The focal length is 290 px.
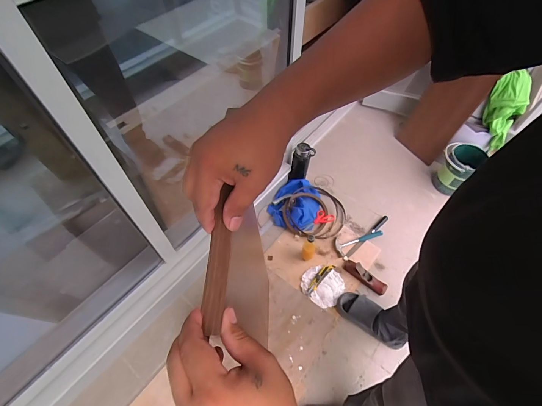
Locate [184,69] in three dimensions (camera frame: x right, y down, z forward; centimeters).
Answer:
(-45.3, -69.6, 151.8)

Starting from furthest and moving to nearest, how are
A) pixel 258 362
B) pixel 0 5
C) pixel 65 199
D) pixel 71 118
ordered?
pixel 65 199
pixel 71 118
pixel 0 5
pixel 258 362

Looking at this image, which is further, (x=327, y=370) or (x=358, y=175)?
(x=358, y=175)

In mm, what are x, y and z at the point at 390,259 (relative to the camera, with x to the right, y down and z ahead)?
(526, 250, 1284)

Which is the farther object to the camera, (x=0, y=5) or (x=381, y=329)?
(x=381, y=329)

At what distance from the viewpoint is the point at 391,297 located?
1198mm

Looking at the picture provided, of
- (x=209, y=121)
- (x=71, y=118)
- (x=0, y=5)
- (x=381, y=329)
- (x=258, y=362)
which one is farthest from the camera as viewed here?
(x=209, y=121)

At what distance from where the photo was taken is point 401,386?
568 millimetres

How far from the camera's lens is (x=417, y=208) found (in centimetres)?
140.4

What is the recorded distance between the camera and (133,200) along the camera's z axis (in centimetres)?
77.7

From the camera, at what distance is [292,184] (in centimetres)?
139.4

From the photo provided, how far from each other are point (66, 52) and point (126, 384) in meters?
1.37

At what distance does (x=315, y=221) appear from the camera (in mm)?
1347

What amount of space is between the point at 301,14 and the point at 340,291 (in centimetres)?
117.0

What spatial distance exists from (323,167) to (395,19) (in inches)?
49.41

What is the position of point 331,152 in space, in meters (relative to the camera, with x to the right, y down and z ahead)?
(0.322, -0.266, 1.539)

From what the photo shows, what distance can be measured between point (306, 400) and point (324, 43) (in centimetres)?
110.2

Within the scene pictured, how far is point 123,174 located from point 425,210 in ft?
4.25

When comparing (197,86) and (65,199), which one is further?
(197,86)

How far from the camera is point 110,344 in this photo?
102.0 cm

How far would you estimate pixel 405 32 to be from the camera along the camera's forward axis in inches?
10.93

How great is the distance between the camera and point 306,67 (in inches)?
11.48

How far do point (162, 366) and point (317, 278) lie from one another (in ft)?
2.23
